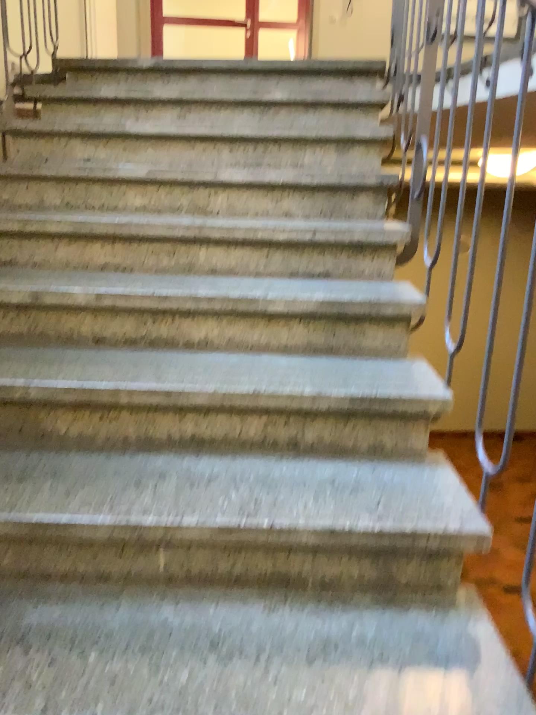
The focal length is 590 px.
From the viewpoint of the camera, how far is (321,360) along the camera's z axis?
1.62 meters

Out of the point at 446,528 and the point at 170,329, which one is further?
the point at 170,329

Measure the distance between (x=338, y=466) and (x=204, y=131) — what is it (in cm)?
172

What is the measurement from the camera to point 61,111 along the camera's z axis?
8.62 ft

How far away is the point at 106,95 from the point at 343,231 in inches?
57.4

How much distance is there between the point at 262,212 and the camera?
2.18m

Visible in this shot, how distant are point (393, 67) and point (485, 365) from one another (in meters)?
1.41

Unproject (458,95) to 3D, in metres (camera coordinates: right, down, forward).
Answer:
(0.48, -0.64, 1.49)

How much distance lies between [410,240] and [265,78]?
4.26 feet

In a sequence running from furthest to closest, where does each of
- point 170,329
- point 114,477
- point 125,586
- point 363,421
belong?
point 170,329, point 363,421, point 114,477, point 125,586

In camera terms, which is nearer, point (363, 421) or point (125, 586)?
point (125, 586)

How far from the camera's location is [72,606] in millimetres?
1176

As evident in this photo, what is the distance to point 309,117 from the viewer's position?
2.54 meters

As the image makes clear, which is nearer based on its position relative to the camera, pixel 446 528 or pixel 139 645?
pixel 139 645

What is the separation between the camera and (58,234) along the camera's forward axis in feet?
6.92

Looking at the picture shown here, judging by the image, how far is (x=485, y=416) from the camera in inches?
46.8

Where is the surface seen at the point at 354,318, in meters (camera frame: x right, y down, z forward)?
(0.25, -0.09, 1.67)

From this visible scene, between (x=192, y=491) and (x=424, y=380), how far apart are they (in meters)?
0.67

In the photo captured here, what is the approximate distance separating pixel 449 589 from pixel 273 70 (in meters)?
2.27

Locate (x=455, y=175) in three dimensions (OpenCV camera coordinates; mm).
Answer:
(488, -450, 1538)

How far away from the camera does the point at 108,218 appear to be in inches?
85.2

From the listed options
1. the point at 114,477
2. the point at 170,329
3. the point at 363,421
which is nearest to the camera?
the point at 114,477

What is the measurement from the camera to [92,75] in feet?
9.46
